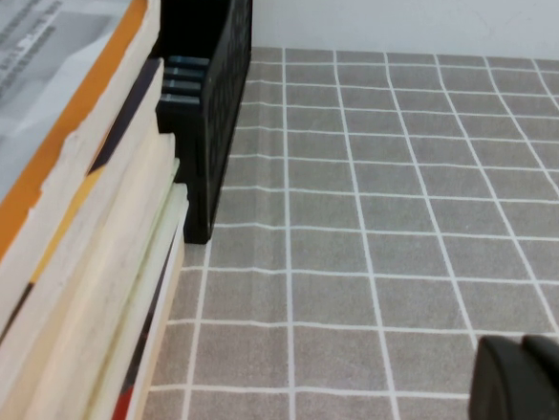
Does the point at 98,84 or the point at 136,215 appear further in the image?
the point at 136,215

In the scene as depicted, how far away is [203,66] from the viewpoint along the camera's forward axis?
0.534 meters

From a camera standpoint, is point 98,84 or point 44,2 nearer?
point 98,84

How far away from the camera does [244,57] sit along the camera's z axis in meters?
0.490

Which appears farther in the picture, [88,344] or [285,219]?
[285,219]

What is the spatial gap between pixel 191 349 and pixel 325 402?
2.84 inches

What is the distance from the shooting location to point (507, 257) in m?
0.365

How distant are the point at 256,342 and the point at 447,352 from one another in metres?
0.101

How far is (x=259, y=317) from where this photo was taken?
31.4cm

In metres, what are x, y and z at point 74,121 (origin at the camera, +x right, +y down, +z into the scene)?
(-0.059, -0.025, 0.168)

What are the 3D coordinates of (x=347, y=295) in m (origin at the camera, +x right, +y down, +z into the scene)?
(0.039, 0.049, 0.331)

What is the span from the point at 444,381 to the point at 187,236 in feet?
0.550

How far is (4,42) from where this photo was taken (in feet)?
0.665

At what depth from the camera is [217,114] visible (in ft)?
1.185

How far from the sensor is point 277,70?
541 millimetres

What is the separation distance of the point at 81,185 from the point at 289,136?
0.965 feet

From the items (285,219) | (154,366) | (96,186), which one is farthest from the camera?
(285,219)

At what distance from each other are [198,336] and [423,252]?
15.2 centimetres

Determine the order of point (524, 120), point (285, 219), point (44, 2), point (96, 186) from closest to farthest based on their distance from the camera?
point (96, 186) < point (44, 2) < point (285, 219) < point (524, 120)

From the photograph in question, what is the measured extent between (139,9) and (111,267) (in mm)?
100

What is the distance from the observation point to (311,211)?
1.269 ft

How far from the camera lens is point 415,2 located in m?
0.556

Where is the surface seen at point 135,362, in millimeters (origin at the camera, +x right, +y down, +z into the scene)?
(-59, 62, 238)
